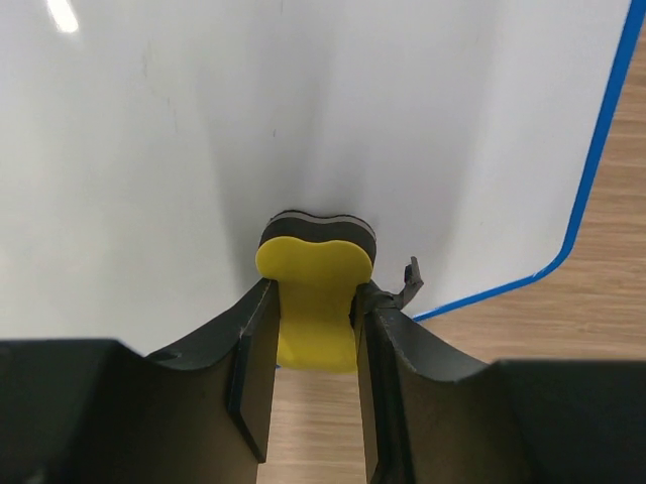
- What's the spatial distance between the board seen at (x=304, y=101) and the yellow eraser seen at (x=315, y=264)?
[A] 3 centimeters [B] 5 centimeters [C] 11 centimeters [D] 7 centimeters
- [B]
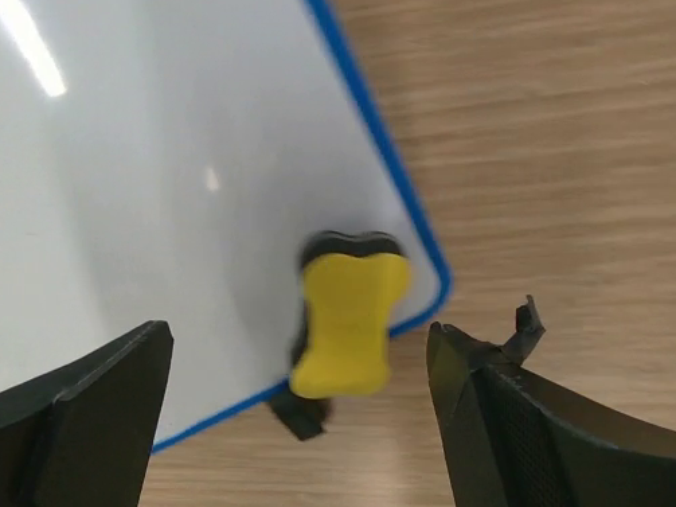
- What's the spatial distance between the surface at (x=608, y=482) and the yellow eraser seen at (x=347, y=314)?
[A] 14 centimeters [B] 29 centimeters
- [A]
